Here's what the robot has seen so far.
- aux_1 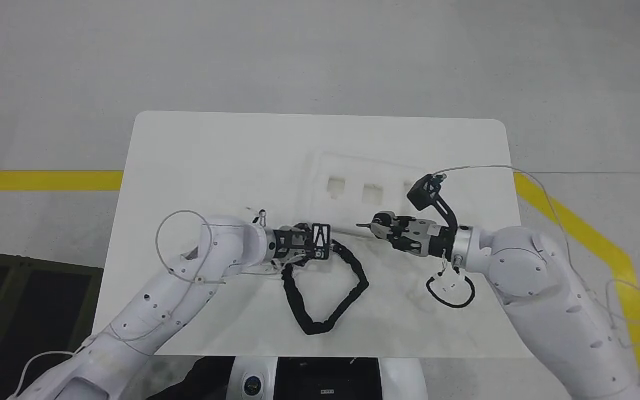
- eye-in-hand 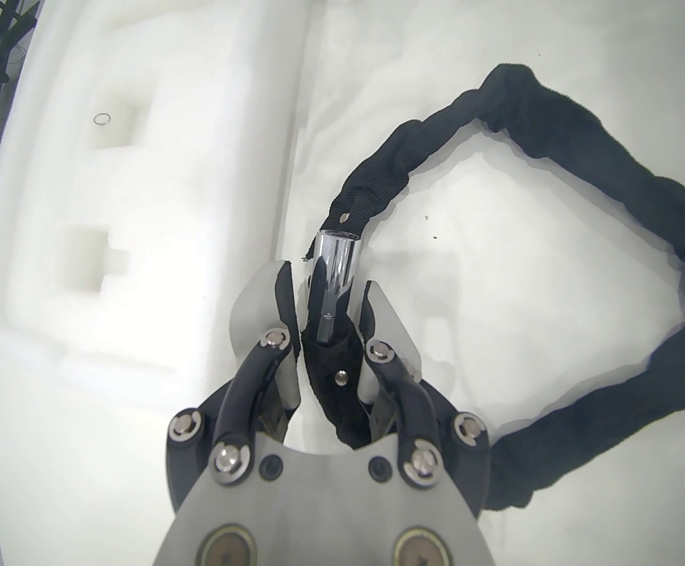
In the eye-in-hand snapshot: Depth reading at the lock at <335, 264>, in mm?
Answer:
Roughly 106 millimetres.
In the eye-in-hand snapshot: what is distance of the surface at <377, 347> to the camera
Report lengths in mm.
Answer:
Roughly 90 millimetres.
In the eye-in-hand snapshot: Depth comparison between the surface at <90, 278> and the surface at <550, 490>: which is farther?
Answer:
The surface at <90, 278>.
